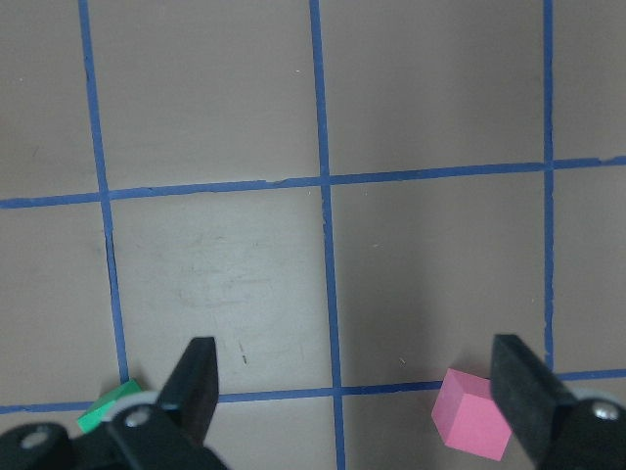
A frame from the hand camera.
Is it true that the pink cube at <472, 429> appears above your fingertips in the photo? no
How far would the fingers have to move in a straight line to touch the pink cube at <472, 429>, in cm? 36.3 centimetres
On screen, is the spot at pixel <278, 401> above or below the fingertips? below
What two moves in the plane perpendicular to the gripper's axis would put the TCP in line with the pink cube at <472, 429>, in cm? right by 13.4 centimetres, down by 21.3 centimetres
